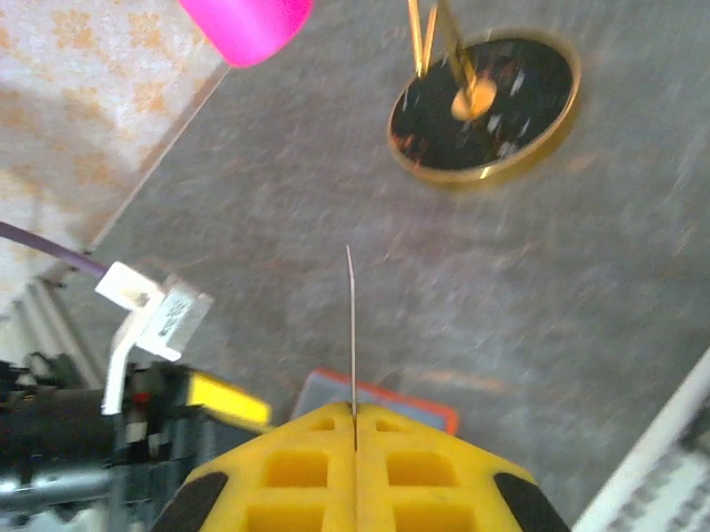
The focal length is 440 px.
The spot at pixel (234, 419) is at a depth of 0.23 m.
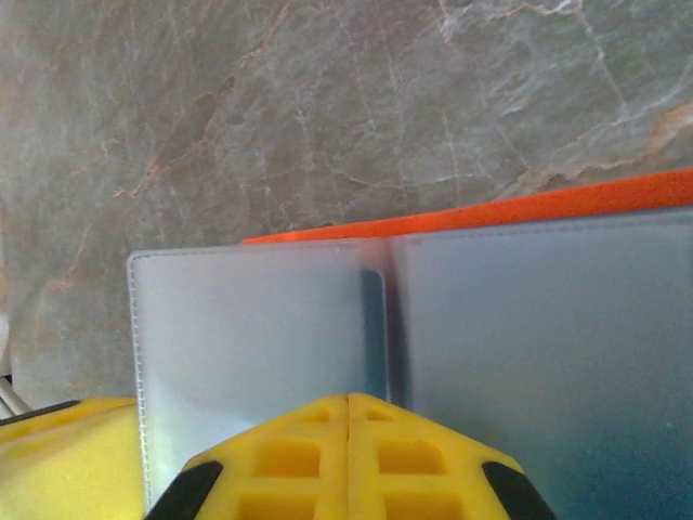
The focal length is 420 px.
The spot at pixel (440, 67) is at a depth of 0.10 m.
